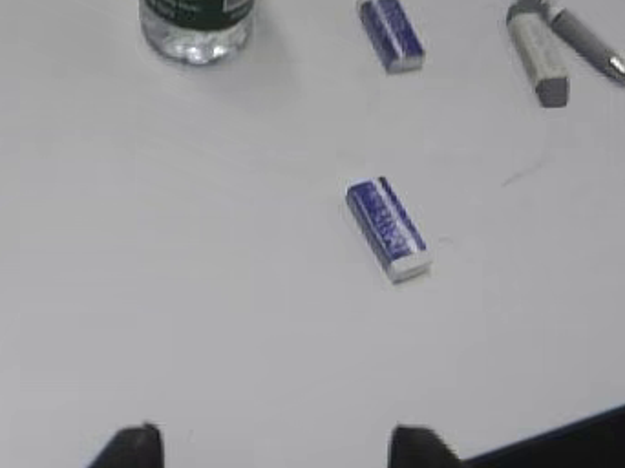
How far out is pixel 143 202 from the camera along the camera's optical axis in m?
0.409

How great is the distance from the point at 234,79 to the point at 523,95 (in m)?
0.155

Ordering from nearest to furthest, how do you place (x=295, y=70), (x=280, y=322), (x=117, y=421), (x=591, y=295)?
(x=117, y=421) → (x=280, y=322) → (x=591, y=295) → (x=295, y=70)

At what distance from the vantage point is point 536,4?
52.0cm

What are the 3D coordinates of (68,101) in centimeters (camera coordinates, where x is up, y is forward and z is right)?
(6.4, 43.1, -11.8)

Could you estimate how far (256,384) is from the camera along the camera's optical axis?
14.65 inches

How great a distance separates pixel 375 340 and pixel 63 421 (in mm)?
137

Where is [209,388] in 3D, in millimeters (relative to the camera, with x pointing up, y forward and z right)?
(-64, 367, -43)

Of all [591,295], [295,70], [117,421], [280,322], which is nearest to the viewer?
[117,421]

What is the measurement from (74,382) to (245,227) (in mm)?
107

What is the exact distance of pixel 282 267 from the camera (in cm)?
40.5

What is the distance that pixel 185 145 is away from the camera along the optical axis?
1.413ft

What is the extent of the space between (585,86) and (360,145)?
0.137m

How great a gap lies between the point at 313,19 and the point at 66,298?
0.695 ft

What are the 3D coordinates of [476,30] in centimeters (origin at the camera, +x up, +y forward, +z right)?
(11.3, 51.0, 9.0)

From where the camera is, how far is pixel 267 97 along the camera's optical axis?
1.496ft

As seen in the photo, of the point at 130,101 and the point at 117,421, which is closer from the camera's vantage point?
the point at 117,421

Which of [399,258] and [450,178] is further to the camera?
[450,178]

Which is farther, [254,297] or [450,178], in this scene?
[450,178]

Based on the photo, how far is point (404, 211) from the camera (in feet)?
1.385

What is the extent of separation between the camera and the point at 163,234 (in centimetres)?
40.2

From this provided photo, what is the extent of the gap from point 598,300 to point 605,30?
0.591 feet

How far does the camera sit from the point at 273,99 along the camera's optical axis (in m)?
0.456
